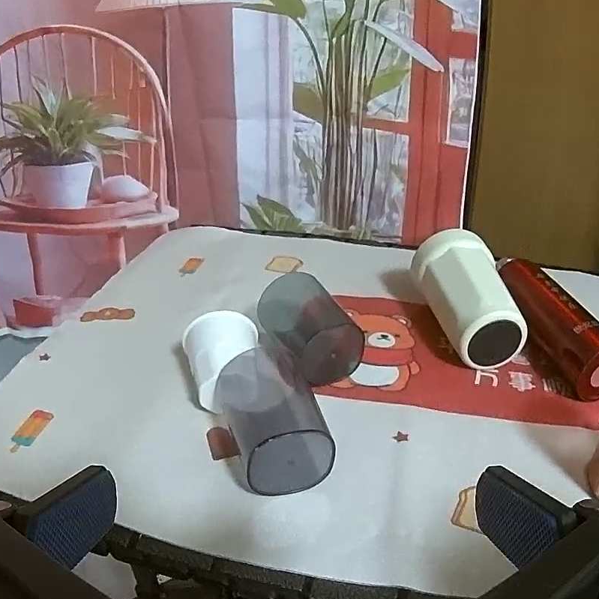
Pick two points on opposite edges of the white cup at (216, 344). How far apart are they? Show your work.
Physical size ≈ 6.5 cm
Opposite edges: (194, 381), (236, 312)
Apparent size = √((236 - 194)² + (381 - 312)²) = 81 px
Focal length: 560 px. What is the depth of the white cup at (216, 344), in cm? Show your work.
Depth = focal length × physical size / apparent size = 560 × 6.5 / 81 = 44.9 cm
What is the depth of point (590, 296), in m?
0.60
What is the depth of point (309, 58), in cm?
76.0
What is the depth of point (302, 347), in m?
0.44
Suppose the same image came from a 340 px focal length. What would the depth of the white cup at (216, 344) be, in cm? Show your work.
Depth = focal length × physical size / apparent size = 340 × 6.5 / 81 = 27.3 cm
